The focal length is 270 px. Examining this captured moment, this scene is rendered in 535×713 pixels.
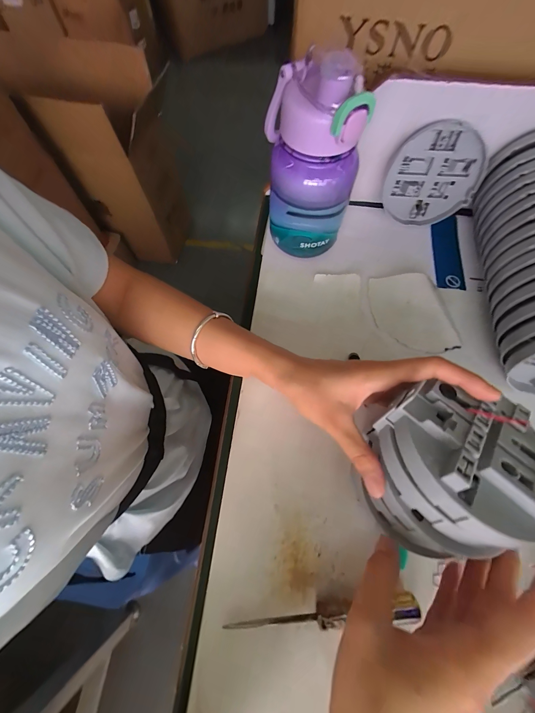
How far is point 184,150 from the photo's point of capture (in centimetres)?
102.7

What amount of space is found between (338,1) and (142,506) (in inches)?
22.93

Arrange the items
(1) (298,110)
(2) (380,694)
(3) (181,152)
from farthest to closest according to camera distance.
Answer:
(3) (181,152)
(1) (298,110)
(2) (380,694)

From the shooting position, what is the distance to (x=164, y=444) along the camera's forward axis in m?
0.333

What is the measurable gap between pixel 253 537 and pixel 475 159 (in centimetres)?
46.1

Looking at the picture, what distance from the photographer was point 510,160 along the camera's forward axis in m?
0.290

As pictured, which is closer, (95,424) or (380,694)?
(380,694)

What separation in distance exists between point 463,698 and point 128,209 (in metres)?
1.326

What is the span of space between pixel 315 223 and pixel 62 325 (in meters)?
0.307

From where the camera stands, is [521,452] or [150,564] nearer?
[521,452]

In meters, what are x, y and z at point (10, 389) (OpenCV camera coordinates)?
(-0.134, 0.017, 0.142)

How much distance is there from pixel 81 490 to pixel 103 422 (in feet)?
0.156

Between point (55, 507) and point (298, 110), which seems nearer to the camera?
point (55, 507)

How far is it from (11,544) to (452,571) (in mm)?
277

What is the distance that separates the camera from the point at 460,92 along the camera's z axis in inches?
10.56

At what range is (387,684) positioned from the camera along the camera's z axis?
13.1 cm

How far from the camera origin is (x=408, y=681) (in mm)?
130

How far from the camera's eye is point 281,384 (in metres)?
0.231

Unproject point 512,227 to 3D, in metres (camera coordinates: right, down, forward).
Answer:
(0.245, -0.129, 0.271)

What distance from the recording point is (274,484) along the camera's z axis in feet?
0.829

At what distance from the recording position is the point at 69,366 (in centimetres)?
16.8

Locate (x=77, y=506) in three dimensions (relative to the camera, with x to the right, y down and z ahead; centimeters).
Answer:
(-11.8, 9.3, 16.9)

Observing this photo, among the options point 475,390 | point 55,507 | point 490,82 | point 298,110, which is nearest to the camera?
point 55,507
